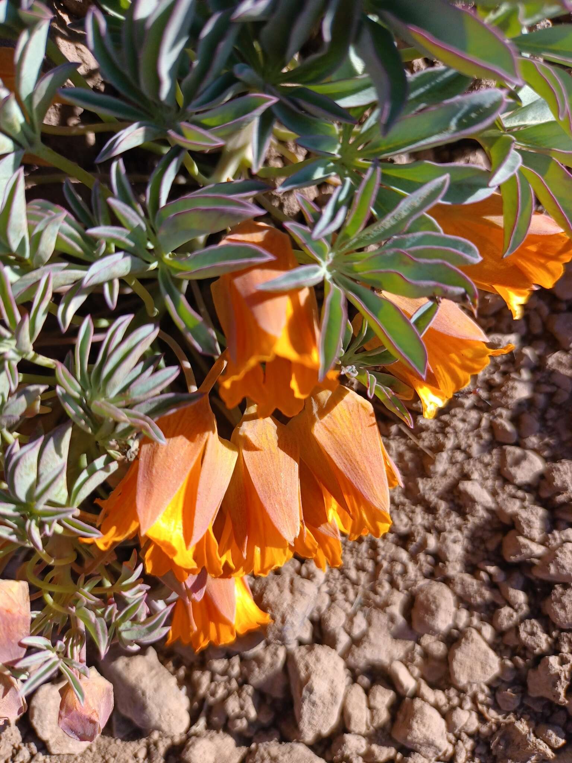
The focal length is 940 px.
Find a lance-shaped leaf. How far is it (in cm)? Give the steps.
Location: (438, 123)
Opposite edges: (359, 154), (504, 99)
Apparent span = √((504 − 359)² + (154 − 99)²) = 155 px
Real span ≈ 3.1 cm
Distance = focal length × real span / apparent span = 940 × 3.1 / 155 = 18.8 cm
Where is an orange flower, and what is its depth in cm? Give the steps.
Location: (267, 330)
Opposite edges: (254, 222), (286, 414)
Apparent span = √((286 − 254)² + (414 − 222)²) = 195 px
Real span ≈ 4.0 cm
Distance = focal length × real span / apparent span = 940 × 4.0 / 195 = 19.3 cm
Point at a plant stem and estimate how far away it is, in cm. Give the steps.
Location: (84, 128)
Opposite edges: (42, 130), (128, 126)
Apparent span = √((128 − 42)² + (130 − 126)²) = 86 px
Real span ≈ 2.1 cm
Distance = focal length × real span / apparent span = 940 × 2.1 / 86 = 23.0 cm
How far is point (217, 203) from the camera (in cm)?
18.4
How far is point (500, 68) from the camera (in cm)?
17.4
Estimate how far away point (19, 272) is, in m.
0.200
